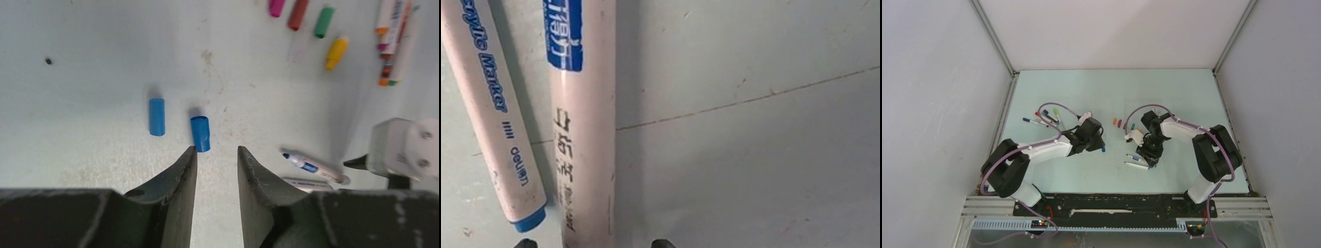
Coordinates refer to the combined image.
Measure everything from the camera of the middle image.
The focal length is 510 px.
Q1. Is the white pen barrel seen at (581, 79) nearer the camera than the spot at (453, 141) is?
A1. yes

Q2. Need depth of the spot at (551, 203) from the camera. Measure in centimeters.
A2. 14.9 cm

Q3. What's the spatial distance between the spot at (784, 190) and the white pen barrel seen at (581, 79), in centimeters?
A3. 6.0 cm

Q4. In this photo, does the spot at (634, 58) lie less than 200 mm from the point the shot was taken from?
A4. yes

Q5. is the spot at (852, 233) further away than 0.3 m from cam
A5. no

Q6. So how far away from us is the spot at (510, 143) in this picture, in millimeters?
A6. 128 mm

